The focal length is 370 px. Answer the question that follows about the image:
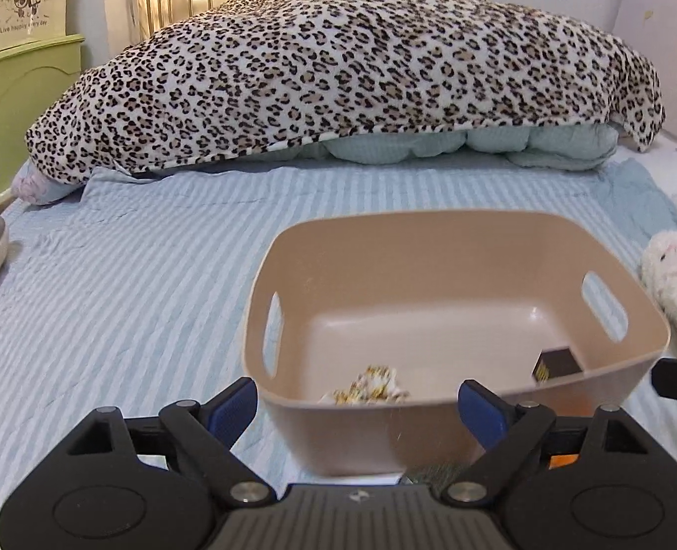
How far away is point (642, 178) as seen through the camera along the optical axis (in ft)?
1.85

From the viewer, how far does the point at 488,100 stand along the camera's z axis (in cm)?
60.5

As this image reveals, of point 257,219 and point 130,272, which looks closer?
point 130,272

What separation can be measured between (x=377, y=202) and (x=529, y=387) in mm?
468

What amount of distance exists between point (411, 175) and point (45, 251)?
0.70 meters

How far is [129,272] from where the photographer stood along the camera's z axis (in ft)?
1.53

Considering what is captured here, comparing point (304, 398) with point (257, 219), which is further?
point (257, 219)

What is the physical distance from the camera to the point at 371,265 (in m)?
0.36

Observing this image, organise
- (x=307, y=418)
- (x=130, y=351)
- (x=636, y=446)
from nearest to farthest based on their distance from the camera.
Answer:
(x=636, y=446)
(x=307, y=418)
(x=130, y=351)

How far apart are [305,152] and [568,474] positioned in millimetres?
729

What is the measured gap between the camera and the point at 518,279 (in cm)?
36.3

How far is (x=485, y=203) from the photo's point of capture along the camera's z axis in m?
0.58

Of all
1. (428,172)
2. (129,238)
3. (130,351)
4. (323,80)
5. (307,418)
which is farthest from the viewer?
(428,172)

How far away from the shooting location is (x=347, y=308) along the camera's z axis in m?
0.38

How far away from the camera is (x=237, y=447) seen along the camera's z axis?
0.883 feet

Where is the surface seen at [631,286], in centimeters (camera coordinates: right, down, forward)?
(23.6, 0.6, 23.2)

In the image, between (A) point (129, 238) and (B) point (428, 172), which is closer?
(A) point (129, 238)

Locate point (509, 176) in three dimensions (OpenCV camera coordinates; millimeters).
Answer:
(329, -196, 652)

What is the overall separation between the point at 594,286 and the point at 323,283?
13.31 inches

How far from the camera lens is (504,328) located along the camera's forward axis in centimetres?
35.8

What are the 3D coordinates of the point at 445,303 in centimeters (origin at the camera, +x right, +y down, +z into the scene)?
(11.3, 3.0, 38.0)

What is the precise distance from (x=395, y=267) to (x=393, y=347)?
78 mm

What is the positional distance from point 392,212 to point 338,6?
1.767ft
